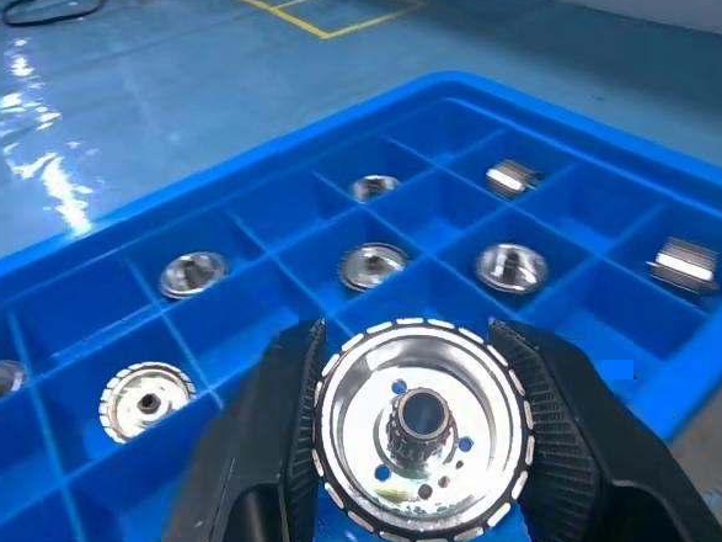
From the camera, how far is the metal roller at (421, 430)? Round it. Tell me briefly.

The distance between the lens and the metal roller at (421, 430) is 0.08 m.

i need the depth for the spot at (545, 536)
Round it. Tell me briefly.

From where the picture was taken, the spot at (545, 536) is about 0.08 m away.

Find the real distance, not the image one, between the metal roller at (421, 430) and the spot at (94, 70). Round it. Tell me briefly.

The estimated distance from the spot at (94, 70) to the metal roller at (421, 430) is 0.59 m.

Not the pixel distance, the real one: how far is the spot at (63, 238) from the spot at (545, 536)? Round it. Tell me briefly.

The Euclidean distance from the spot at (63, 238) to the spot at (545, 536) measures 0.22 m.

